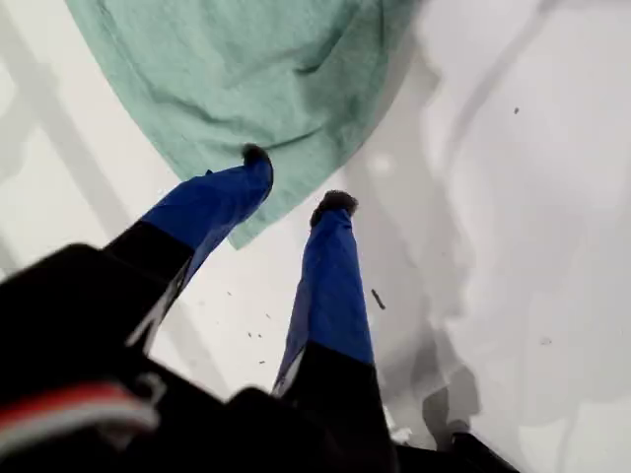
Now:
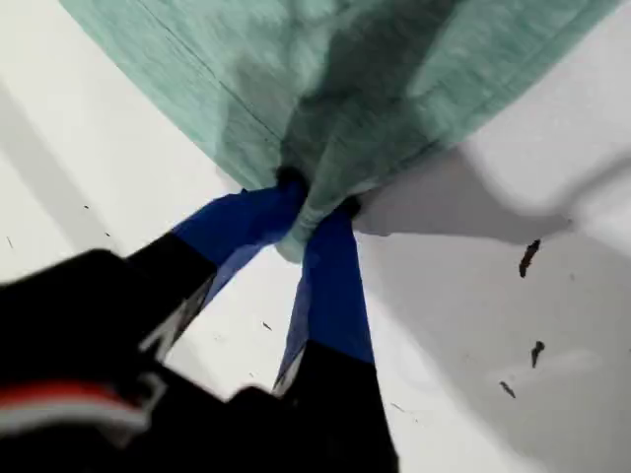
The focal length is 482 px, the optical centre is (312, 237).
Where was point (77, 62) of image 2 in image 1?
[144, 144]
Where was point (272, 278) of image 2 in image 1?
[235, 260]
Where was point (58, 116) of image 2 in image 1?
[121, 168]
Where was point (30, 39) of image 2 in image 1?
[116, 129]
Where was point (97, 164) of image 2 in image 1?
[138, 195]
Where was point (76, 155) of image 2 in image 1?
[126, 189]
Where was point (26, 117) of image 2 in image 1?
[97, 166]
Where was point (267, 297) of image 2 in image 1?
[231, 271]
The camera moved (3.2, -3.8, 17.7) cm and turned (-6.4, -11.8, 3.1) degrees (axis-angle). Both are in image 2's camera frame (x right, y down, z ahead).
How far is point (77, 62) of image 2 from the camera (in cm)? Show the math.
Same point in image 1: (144, 144)
Lens distortion: small
With the camera's turn undone = (144, 144) rotated by (6.4, 11.8, -3.1) degrees = (240, 99)
Disparity in x = 240 − 77 = 163 px
Pixels from centre = 240 − 312 = -72 px
Depth = (focal length × move right − pixels from centre × move ahead) ÷ disparity = (482 × 3.2 − (-72) × 17.7) ÷ 163 = (1542.4 − (-1274.4)) ÷ 163 = 2816.8 ÷ 163 = 17.3 cm
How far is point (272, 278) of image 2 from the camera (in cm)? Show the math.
Same point in image 1: (235, 260)
Lens distortion: small
With the camera's turn undone = (235, 260) rotated by (6.4, 11.8, -3.1) degrees = (335, 207)
Disparity in y = 207 − 278 = -71 px
Pixels from centre = 207 − 237 = -30 px
Depth = (focal length × move down − pixels from centre × move ahead) ÷ disparity = (482 × (-3.8) − (-30) × 17.7) ÷ (-71) = (-1831.6 − (-531)) ÷ (-71) = -1300.6 ÷ (-71) = 18.3 cm
